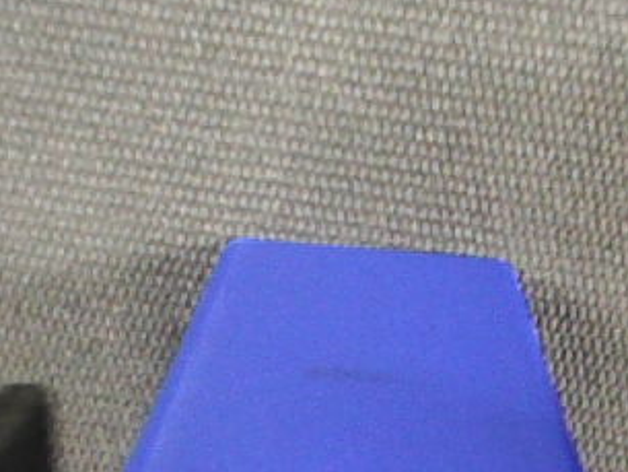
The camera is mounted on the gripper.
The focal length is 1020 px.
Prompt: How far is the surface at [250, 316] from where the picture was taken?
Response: approximately 12.4 centimeters

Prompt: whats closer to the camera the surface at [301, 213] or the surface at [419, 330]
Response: the surface at [419, 330]

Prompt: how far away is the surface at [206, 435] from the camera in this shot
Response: approximately 9.8 centimeters

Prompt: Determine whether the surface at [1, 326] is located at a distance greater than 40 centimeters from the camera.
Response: no

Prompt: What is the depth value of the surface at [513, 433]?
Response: approximately 10.0 centimeters

